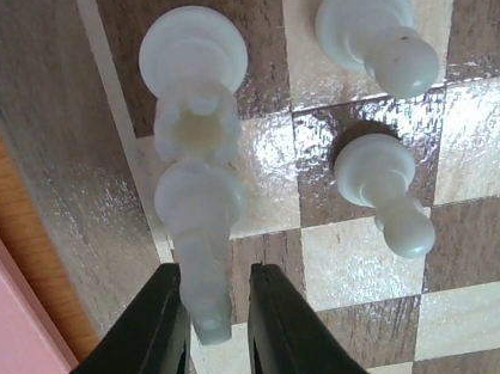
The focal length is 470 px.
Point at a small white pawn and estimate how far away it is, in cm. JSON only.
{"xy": [375, 169], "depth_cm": 8.9}
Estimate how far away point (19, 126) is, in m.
0.086
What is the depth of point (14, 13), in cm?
7.6
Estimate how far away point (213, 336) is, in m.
0.073
